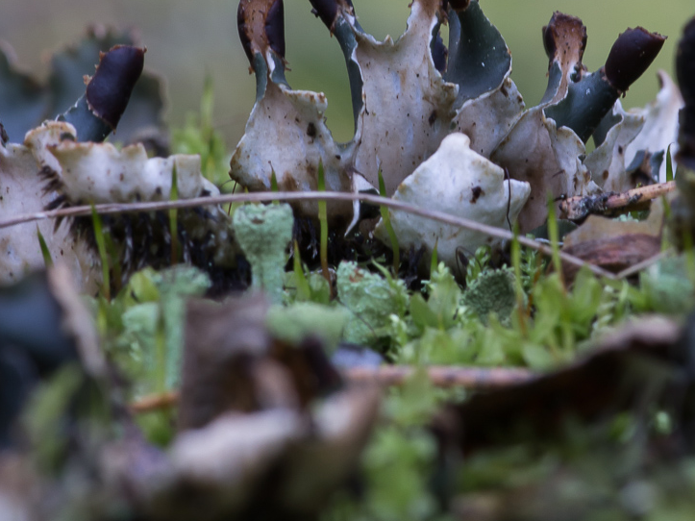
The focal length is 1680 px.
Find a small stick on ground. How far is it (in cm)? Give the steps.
Pixel: (383, 379)
Endpoints: (128, 407), (532, 370)
Size in the image = sqrt((532 - 128)^2 + (407 - 370)^2) = 406 px
Physical size ≈ 3.1 cm
Distance from the camera = focal length * physical size / size in the image = 1680 * 3.1 / 406 = 12.8 cm
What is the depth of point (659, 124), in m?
0.20
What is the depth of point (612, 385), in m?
0.12
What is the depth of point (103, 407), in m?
0.12
